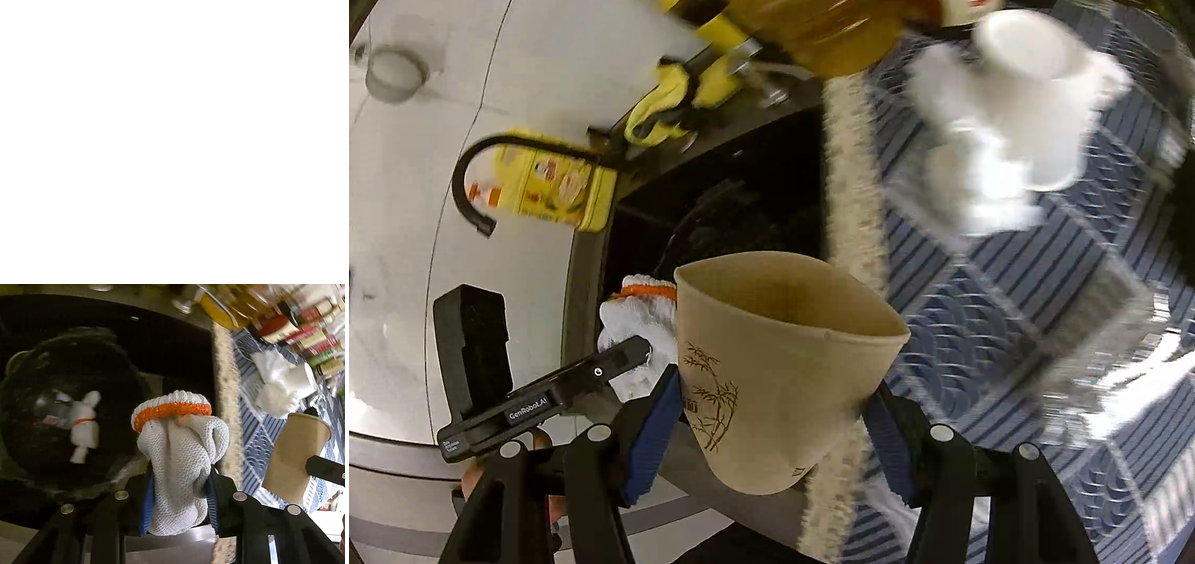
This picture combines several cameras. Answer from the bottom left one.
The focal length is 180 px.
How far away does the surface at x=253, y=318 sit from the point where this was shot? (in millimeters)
267 mm
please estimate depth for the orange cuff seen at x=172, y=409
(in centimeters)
11.3 cm
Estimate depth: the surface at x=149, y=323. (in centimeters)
25.8 cm
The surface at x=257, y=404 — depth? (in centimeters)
28.7 cm
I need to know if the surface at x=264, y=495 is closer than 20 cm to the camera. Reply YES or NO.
NO
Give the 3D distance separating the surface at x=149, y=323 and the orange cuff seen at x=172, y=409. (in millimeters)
213 mm
